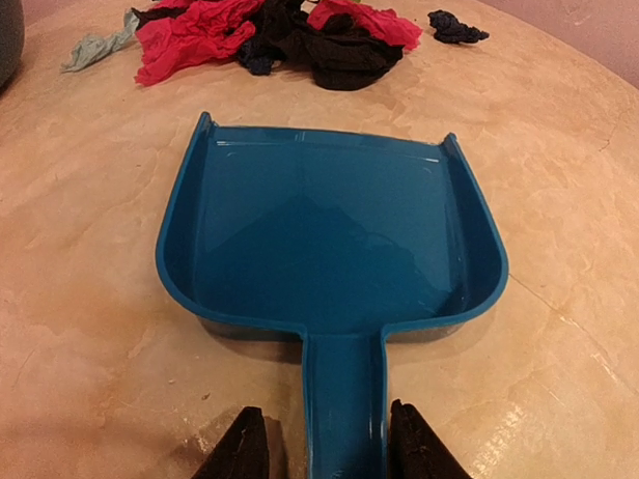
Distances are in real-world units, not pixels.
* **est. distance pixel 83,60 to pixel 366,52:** 21.3 cm.
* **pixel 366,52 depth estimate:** 19.6 cm.
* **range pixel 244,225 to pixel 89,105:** 15.6 cm.
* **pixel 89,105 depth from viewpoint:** 19.4 cm.
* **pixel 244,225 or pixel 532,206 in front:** Pixel 244,225.
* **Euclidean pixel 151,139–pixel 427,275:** 14.9 cm.
